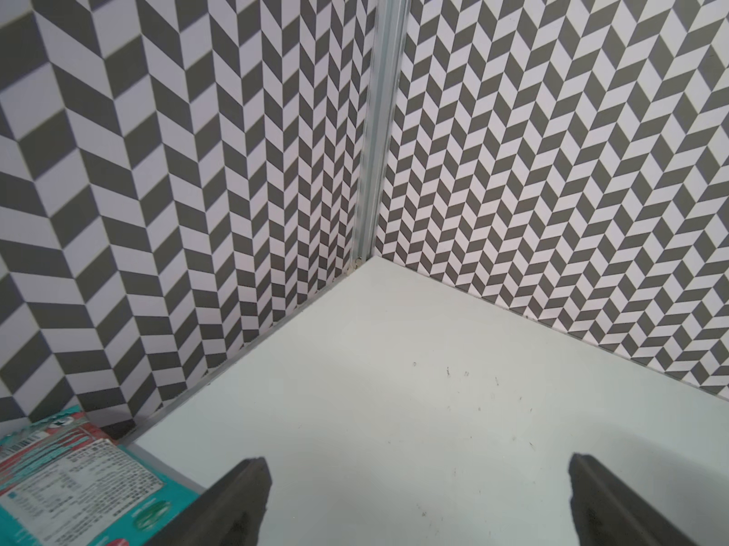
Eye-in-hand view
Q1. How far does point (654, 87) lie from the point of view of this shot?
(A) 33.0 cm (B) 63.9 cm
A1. A

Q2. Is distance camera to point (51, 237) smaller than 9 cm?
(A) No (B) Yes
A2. A

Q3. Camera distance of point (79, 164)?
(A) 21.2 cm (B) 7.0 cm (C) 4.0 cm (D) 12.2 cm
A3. A

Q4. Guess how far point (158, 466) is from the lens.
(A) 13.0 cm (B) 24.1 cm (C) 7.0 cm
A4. B

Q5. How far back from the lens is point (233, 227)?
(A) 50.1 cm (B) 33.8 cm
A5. B

